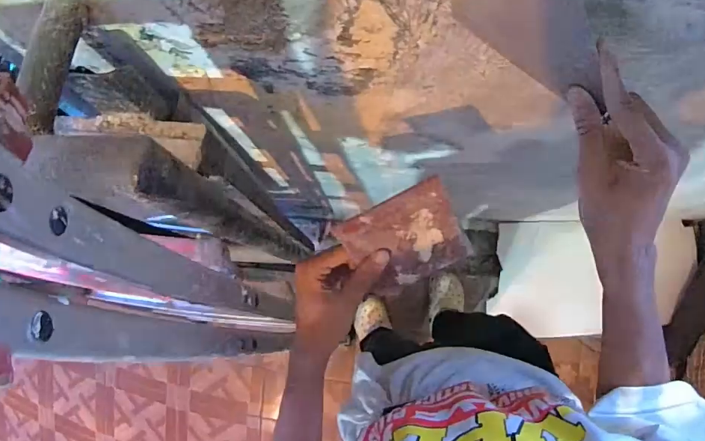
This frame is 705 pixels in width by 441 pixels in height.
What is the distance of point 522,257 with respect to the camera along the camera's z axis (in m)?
1.52

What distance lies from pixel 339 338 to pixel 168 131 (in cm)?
26.4

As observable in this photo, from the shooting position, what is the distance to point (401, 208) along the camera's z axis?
15.58 inches

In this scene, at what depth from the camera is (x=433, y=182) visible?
388 mm

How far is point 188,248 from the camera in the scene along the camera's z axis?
0.43 meters

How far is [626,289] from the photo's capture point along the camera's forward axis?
11.60 inches

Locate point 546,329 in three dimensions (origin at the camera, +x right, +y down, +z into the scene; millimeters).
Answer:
(644, 391, 1435)

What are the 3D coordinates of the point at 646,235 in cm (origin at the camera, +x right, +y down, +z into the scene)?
(20.1, 1.7, 27.2)

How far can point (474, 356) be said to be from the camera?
0.62m

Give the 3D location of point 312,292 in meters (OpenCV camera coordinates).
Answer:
(-0.038, 0.068, 0.430)

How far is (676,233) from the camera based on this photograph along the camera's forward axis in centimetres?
133.6

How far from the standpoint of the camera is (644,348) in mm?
322

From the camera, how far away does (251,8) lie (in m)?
0.32
